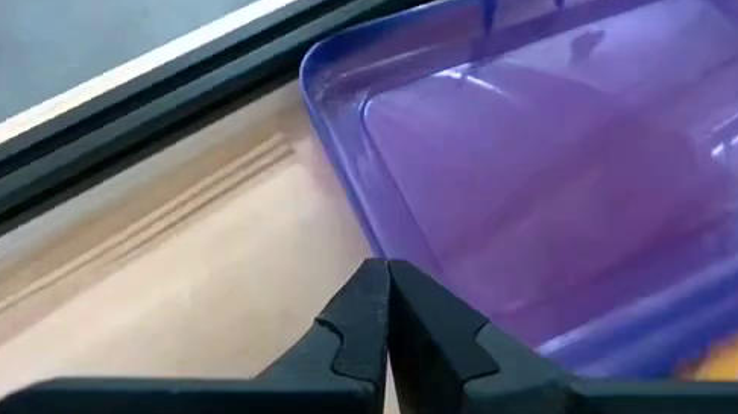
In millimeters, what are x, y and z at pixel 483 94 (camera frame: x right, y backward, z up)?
(46, -201, 46)

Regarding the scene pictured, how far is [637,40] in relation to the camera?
0.218 metres

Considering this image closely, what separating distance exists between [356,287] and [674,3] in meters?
0.228

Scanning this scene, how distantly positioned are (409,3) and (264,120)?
8.2 centimetres

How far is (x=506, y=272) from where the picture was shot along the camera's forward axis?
0.174 metres

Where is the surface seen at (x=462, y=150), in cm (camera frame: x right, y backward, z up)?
(3.6, -19.1, 2.2)

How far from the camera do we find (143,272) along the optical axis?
165 millimetres

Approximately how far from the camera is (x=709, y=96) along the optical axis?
0.681 feet

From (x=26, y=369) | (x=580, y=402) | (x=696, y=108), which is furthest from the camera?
(x=696, y=108)

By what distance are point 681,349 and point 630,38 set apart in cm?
13.2

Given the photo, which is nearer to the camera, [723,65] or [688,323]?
[688,323]

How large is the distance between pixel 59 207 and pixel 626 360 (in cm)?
20.2

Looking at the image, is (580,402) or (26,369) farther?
(26,369)

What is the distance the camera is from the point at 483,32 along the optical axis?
0.700ft

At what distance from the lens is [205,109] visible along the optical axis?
7.42 inches

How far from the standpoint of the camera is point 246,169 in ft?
0.600

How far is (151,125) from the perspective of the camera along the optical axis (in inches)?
7.03

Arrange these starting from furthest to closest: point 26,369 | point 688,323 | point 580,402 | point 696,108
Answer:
point 696,108 → point 688,323 → point 26,369 → point 580,402

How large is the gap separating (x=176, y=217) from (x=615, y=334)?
6.15 inches

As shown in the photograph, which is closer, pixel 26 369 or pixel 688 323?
pixel 26 369

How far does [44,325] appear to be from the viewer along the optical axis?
0.512ft

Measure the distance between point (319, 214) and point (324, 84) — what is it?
0.058 meters

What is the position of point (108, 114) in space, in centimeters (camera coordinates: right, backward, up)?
(-9.8, -18.0, 3.5)
